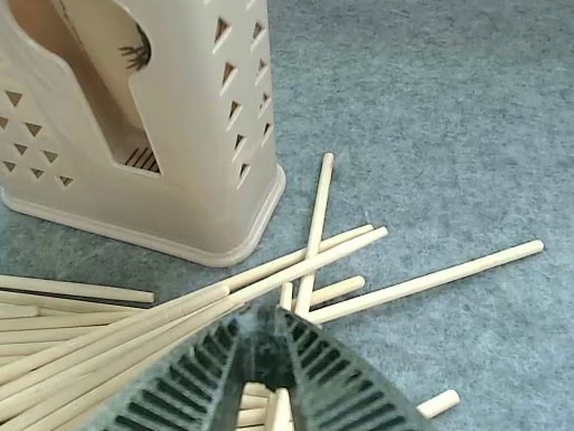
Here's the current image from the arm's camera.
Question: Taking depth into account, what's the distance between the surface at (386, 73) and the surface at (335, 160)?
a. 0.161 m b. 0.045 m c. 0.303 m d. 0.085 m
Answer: d

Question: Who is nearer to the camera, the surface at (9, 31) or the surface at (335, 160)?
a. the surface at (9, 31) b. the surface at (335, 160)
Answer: a

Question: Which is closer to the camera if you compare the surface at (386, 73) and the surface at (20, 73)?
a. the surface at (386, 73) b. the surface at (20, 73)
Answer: b

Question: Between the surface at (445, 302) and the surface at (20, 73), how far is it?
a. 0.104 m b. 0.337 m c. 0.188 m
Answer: c

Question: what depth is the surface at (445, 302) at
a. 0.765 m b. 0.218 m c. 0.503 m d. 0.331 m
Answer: b

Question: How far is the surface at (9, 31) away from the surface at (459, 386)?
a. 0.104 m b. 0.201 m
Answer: b

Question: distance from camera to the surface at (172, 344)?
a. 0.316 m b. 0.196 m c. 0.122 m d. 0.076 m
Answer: b

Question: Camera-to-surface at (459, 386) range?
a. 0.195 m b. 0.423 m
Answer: a

